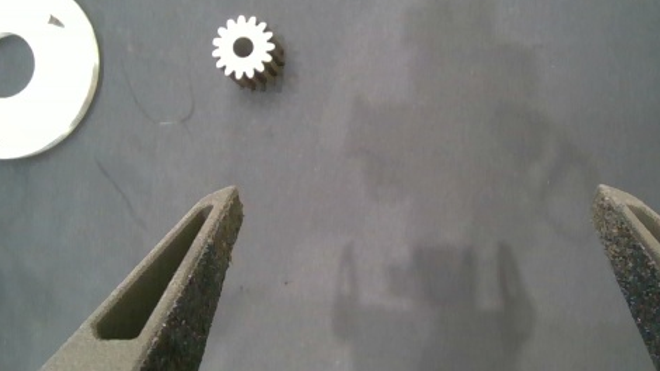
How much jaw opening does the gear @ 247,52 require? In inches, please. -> 1.6 inches.
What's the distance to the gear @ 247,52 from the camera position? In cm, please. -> 30.7 centimetres.
